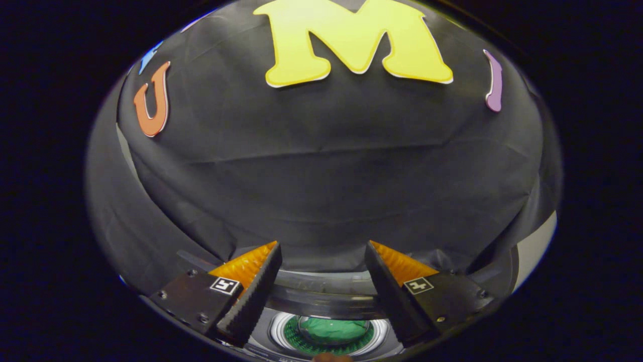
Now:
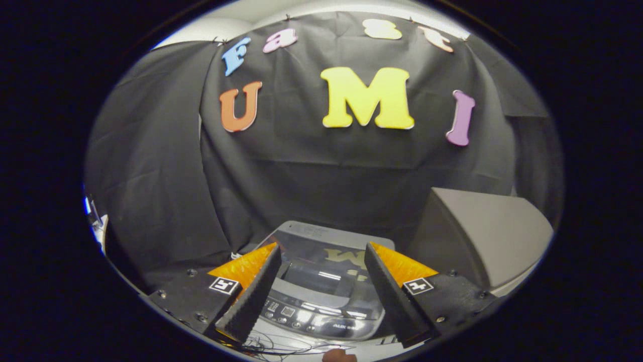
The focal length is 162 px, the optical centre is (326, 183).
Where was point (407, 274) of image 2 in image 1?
on the gripper
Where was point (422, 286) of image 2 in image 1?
on the gripper
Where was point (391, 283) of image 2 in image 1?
on the gripper
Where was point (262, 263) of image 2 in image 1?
on the gripper
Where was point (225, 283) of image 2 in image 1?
on the gripper
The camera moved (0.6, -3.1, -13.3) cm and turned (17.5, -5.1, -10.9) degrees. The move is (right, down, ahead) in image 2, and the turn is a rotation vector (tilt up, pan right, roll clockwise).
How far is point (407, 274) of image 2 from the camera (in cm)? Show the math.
Same point in image 1: it moves with the camera, so can't triangulate
Depth ~ 8.4 cm
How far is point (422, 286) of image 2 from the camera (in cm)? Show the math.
Same point in image 1: it moves with the camera, so can't triangulate
Depth ~ 6.2 cm
